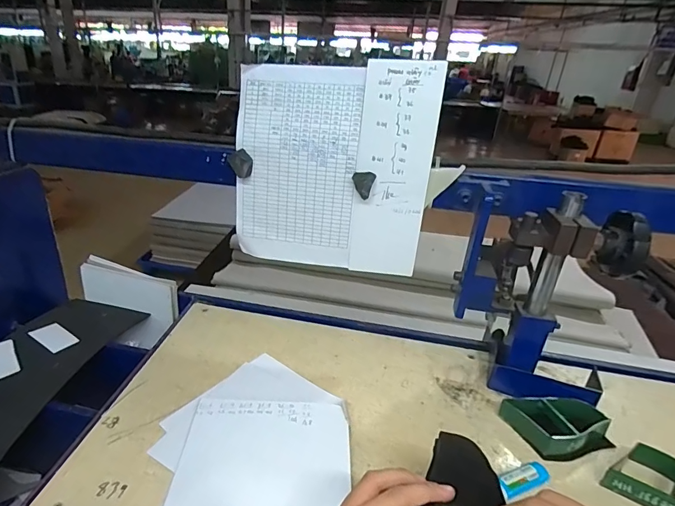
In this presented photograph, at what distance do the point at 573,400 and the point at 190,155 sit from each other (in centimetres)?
66.2

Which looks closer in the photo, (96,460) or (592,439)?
(96,460)

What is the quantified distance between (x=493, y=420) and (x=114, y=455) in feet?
1.612

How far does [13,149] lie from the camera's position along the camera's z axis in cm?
67.5

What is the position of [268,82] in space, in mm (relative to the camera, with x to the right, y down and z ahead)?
(-100, -244, 587)

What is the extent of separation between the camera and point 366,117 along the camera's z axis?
1.887ft

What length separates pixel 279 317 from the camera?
0.754m

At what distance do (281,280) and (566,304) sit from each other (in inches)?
42.22

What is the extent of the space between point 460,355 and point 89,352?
1.986 feet

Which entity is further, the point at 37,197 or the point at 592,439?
the point at 37,197

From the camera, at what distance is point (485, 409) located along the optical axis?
611mm

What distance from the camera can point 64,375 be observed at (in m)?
0.583

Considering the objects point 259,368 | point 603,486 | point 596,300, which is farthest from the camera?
point 596,300

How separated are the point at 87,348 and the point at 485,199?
2.086 ft

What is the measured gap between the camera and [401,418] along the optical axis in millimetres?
577

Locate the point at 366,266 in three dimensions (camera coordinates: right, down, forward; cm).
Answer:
(4.4, 2.1, 67.3)

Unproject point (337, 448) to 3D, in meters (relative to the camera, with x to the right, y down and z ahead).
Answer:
(-0.002, 0.234, 0.501)

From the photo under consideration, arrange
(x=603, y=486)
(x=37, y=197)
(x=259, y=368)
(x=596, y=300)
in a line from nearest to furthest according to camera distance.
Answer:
(x=603, y=486)
(x=259, y=368)
(x=37, y=197)
(x=596, y=300)

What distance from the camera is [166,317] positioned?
784mm

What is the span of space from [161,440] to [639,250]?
0.589m

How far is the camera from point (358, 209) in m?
0.629

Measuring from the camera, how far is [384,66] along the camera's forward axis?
1.794 ft
